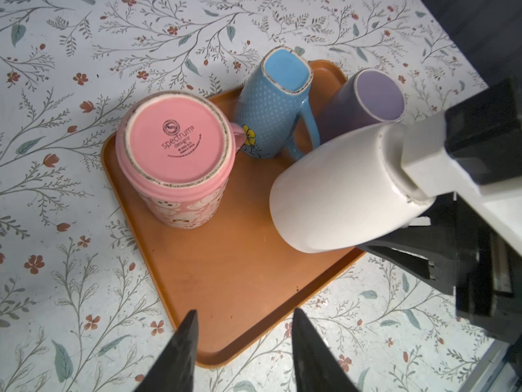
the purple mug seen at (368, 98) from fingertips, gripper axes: 14.9cm to the right, 6.8cm up and 21.5cm forward.
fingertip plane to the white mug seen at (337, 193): 6.5cm.
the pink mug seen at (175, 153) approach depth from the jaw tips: 9.5cm.
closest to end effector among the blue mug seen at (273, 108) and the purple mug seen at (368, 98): The blue mug.
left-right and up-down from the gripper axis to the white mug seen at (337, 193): 6.1cm to the right and 2.5cm up.
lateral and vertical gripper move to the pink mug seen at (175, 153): 4.8cm to the left and 4.2cm up.
